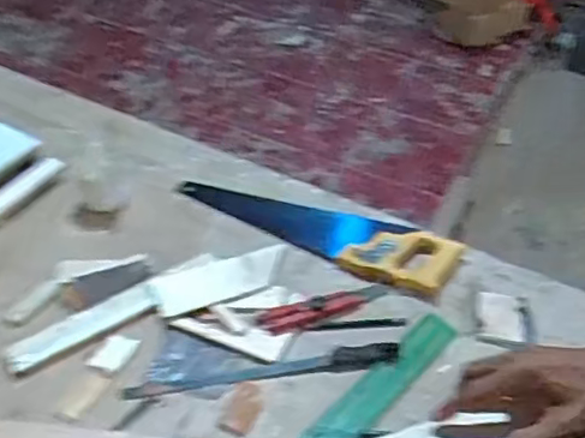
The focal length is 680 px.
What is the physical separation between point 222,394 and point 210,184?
35.9 cm

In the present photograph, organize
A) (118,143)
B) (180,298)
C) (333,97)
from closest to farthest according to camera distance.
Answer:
(180,298) < (118,143) < (333,97)

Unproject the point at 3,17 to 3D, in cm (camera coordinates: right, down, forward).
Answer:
(-102.4, -72.2, 256.1)

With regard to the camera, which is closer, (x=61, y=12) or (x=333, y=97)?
(x=333, y=97)

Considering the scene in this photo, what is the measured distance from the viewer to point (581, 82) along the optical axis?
2242 mm

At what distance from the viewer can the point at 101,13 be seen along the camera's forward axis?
8.234 ft

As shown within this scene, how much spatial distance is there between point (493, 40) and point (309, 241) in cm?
164.4

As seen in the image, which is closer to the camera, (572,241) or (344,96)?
(572,241)

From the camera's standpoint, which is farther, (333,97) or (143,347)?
(333,97)

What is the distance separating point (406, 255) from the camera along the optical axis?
88.4 cm

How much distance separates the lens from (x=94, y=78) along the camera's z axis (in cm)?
224.8

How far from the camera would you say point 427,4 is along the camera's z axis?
2.340m

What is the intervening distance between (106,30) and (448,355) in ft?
6.748

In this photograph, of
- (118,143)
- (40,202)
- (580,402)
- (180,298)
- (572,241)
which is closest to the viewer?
(580,402)

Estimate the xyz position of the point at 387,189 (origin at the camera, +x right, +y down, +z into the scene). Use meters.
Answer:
(0.268, -0.084, 1.887)

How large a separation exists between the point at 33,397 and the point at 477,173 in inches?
58.84

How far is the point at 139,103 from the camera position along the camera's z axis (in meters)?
2.157

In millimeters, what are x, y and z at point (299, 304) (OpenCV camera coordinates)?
(11, 105, 844)

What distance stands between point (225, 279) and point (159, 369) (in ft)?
0.488

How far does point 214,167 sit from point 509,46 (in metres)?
1.622

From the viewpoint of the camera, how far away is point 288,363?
788 mm

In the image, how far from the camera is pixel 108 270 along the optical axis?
2.883ft

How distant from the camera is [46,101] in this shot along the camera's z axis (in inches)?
46.61
